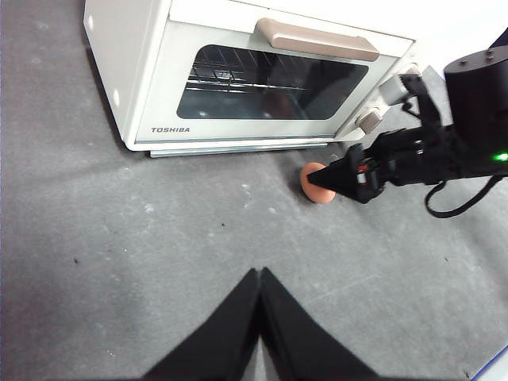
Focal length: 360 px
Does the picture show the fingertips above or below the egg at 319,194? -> Below.
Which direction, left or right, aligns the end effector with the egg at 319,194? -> Right.
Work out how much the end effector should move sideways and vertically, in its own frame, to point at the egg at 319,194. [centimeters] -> 8 centimeters right, then 10 centimeters down.
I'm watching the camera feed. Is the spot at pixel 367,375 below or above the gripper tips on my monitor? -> Below.
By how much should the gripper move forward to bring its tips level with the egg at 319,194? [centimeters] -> Roughly 33 centimeters.
